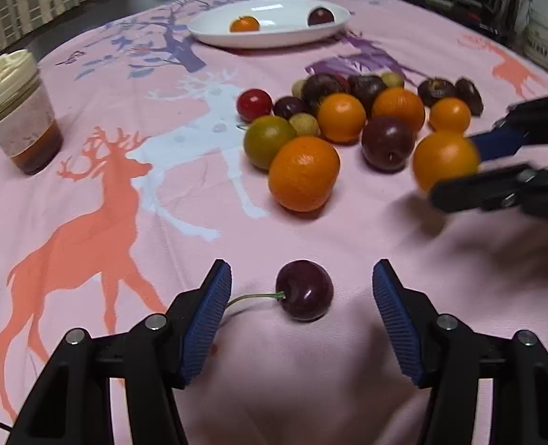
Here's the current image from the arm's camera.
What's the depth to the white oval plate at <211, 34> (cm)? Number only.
30.6

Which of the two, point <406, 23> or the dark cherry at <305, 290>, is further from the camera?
point <406, 23>

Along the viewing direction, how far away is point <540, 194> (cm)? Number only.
7.7

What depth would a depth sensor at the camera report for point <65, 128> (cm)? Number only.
26.3

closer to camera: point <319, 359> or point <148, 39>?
point <319, 359>

